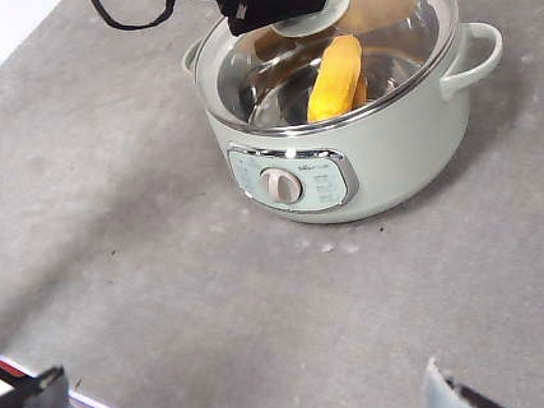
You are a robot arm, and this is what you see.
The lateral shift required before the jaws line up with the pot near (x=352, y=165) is 8.1 cm right.
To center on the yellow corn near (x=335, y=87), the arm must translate right.
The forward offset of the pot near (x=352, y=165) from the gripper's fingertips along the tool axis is 36.0 cm.
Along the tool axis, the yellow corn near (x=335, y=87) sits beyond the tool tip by 40.9 cm.
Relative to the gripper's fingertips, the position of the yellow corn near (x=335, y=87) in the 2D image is higher.
